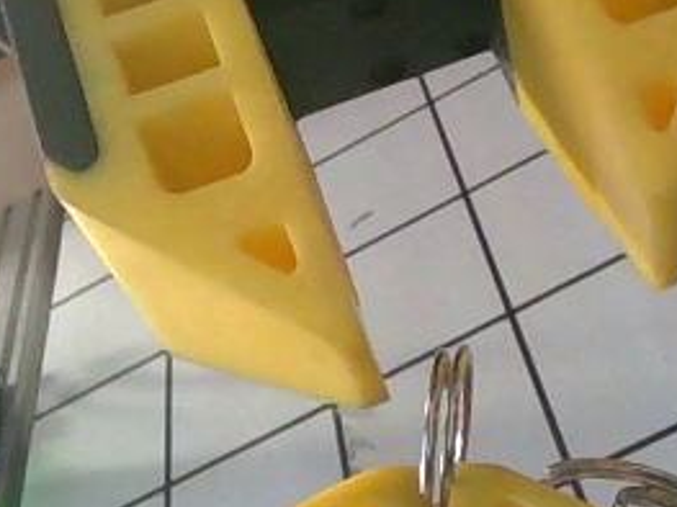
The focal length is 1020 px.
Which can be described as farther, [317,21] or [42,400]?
[42,400]

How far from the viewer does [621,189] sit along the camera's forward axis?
10.5cm

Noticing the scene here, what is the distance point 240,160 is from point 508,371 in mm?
382

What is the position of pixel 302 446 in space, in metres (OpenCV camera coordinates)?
(-0.017, 0.094, 0.518)

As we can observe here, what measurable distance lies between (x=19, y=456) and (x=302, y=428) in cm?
20.1

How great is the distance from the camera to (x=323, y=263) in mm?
103

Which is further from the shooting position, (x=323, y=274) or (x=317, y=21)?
(x=317, y=21)

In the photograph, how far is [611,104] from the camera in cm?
10.2

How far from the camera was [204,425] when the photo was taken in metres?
0.565

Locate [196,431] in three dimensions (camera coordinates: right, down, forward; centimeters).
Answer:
(-7.5, 9.4, 56.6)

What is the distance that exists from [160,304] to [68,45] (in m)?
0.031

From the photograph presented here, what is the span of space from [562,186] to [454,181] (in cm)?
7.4

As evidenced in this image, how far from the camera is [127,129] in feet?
0.362

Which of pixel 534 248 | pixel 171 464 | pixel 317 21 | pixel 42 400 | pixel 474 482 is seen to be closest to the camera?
pixel 474 482

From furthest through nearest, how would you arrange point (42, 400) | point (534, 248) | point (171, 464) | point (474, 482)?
point (42, 400), point (171, 464), point (534, 248), point (474, 482)

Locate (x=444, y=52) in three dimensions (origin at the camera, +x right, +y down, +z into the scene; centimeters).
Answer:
(1.9, -3.5, 17.5)

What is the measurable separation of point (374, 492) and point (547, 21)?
0.054 meters

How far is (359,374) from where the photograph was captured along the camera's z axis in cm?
10.4

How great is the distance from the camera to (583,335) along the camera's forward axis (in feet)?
1.547

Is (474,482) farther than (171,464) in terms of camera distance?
No

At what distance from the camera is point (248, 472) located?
52.7cm

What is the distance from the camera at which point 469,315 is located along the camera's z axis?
51.7 centimetres
